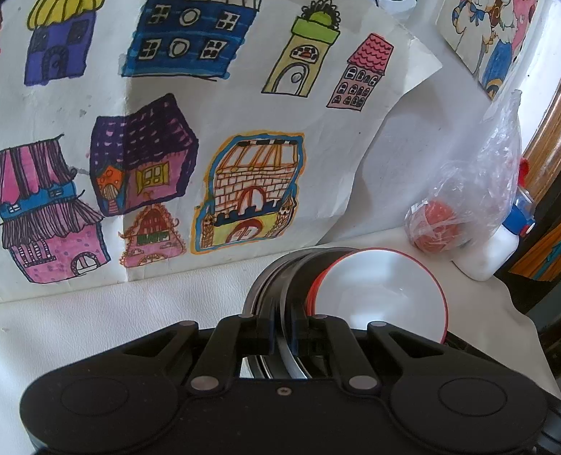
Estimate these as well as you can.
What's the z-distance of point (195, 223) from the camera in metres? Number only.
0.175
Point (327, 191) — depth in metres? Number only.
0.224
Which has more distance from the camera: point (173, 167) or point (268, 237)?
point (268, 237)
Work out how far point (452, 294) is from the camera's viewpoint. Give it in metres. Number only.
0.290
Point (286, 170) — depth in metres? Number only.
0.187
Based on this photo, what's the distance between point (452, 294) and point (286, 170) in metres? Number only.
0.271
